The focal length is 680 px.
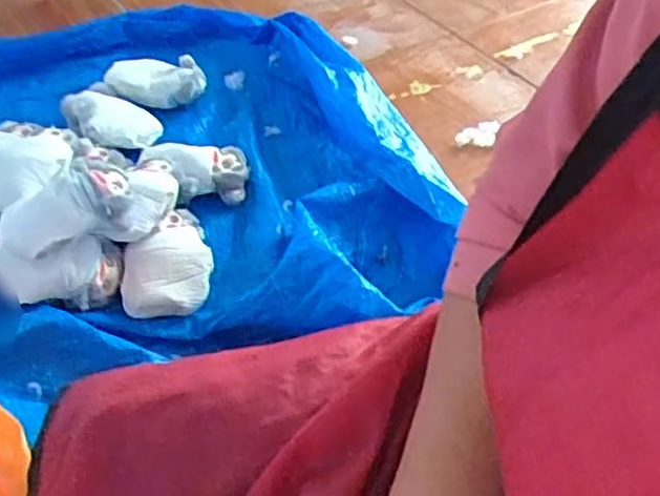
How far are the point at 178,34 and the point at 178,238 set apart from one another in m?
0.48

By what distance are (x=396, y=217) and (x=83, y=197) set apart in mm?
442

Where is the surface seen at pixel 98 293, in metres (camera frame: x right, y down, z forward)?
(-0.306, 0.060, 0.903)

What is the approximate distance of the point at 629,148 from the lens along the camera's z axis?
0.20 m

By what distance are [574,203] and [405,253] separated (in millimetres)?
804

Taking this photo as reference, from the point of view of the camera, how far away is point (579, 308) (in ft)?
0.69

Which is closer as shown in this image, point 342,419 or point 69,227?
point 342,419

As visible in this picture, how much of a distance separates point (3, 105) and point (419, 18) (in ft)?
2.89

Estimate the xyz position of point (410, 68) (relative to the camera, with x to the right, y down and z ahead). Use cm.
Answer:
(16.5, -36.6, 139.8)

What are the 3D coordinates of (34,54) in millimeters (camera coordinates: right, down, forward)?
(-509, -333, 1176)

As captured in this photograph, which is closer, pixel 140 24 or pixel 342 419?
pixel 342 419

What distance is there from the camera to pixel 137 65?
1189mm

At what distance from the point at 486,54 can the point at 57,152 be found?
0.92 m

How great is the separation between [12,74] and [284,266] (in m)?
0.67

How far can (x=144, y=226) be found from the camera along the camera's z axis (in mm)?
925

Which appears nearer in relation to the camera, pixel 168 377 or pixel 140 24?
pixel 168 377

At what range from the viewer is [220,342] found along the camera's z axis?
0.87 meters

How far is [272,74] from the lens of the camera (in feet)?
4.20

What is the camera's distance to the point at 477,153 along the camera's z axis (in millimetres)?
1199

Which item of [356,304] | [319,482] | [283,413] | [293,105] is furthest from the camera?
[293,105]

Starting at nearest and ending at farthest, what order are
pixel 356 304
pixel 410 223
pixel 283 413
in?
pixel 283 413 < pixel 356 304 < pixel 410 223

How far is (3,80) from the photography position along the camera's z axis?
118.7cm

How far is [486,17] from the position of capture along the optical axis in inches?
62.20
